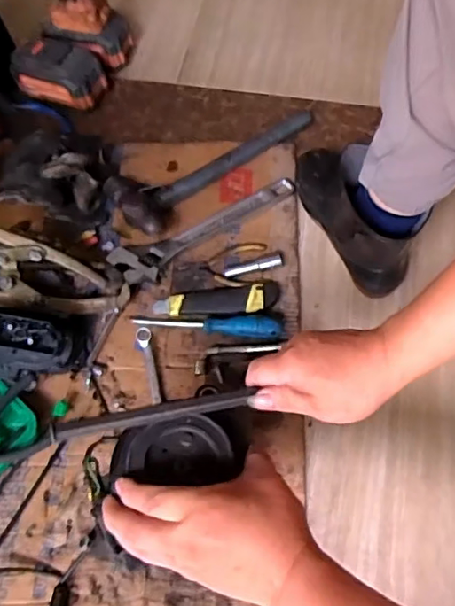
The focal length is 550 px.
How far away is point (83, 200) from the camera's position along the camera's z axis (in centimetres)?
78.7

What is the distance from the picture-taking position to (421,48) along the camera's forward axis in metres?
0.41

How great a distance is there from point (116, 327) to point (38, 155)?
0.917 ft

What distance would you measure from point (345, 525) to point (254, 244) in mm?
383

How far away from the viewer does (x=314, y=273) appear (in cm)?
75.7

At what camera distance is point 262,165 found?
0.83 metres

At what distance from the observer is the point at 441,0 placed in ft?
1.25

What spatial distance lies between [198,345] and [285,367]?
1.049ft

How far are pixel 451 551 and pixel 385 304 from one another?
315 mm

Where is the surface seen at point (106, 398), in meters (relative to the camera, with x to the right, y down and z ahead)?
(-0.144, 0.117, 0.703)

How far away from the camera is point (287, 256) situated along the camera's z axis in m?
0.76

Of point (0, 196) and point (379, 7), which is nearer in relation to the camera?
point (0, 196)

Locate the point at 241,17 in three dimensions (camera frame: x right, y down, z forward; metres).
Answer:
(0.028, -0.509, 0.977)

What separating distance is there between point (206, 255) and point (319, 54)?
0.45 meters

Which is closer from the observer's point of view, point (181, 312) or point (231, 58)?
point (181, 312)

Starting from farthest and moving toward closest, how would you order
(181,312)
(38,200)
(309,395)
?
(38,200)
(181,312)
(309,395)

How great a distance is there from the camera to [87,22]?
89.4cm

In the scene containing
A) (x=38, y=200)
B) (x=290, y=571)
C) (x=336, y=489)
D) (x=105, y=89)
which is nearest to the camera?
(x=290, y=571)

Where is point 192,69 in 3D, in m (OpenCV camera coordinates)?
(-0.056, -0.389, 0.926)

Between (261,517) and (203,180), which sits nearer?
(261,517)

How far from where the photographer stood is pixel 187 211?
81.1 cm

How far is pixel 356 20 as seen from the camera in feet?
3.24

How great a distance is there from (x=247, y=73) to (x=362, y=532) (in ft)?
2.39
